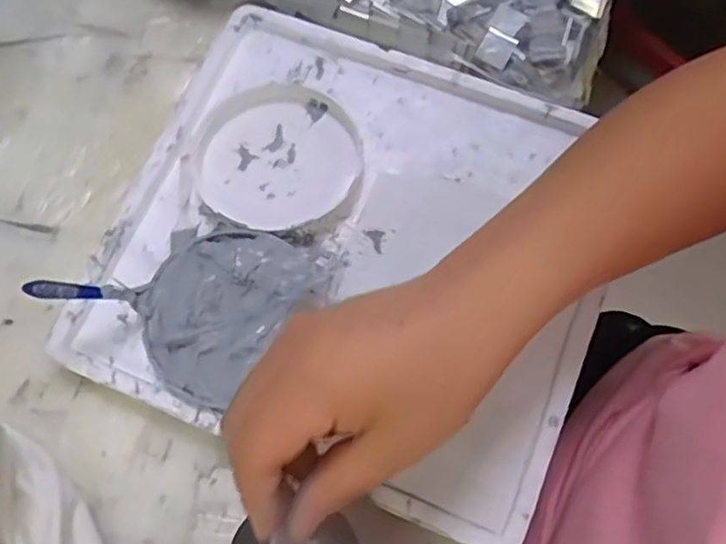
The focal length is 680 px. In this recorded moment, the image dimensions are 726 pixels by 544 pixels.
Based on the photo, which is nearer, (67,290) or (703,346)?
(67,290)

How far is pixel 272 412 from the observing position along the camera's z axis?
0.797 ft

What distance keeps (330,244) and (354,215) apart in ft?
0.07

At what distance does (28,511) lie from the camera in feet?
1.11

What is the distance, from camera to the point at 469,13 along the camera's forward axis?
43.0cm

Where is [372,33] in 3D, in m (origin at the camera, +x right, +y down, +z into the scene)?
(0.006, -0.153, 0.438)

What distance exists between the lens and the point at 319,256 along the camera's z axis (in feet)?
1.29

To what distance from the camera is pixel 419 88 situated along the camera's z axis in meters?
0.42

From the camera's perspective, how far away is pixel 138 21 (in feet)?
1.52

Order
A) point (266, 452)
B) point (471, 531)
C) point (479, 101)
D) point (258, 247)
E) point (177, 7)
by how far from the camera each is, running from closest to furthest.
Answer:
1. point (266, 452)
2. point (471, 531)
3. point (258, 247)
4. point (479, 101)
5. point (177, 7)

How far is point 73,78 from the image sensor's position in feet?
1.50

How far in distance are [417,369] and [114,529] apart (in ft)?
0.70

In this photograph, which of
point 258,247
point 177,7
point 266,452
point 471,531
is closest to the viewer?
point 266,452

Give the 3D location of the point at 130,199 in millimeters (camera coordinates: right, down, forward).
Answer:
(-138, -43, 402)

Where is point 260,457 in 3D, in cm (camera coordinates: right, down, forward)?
(-3.6, 6.6, 24.1)

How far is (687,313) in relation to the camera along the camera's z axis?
2.066 feet

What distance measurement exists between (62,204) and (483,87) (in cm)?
27.3

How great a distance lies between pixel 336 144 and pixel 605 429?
24.2cm

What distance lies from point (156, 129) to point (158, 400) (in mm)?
180

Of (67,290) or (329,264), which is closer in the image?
(67,290)

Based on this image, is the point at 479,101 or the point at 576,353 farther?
the point at 479,101

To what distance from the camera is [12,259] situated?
0.42m

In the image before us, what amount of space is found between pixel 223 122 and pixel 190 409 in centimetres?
17.6
